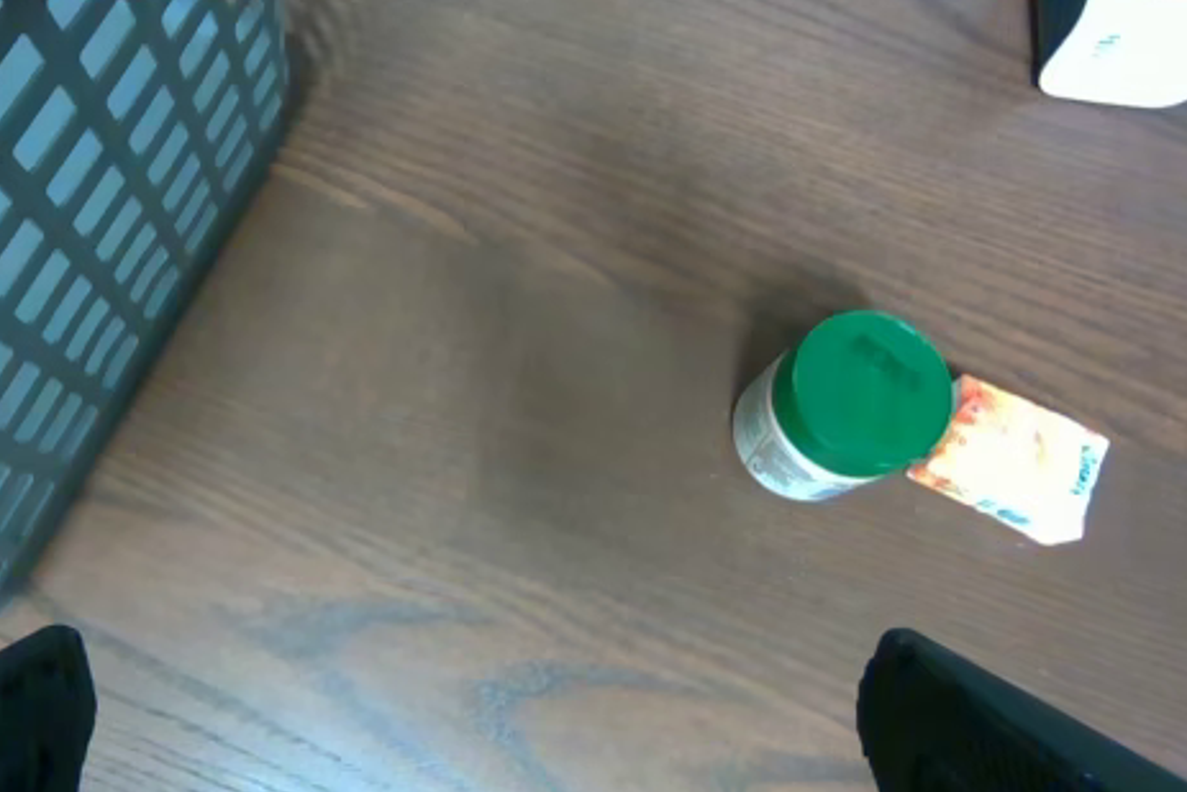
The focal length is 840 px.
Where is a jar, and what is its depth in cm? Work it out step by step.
Location: (842, 411)
Endpoints: (742, 455), (939, 356)
Size in the image = √((939 − 742)² + (455 − 356)²) = 220 px
True size ≈ 9.4 cm
Distance from the camera = focal length × true size / size in the image = 840 × 9.4 / 220 = 35.9 cm
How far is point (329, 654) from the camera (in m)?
0.380
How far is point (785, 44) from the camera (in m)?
0.482
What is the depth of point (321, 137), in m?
0.459
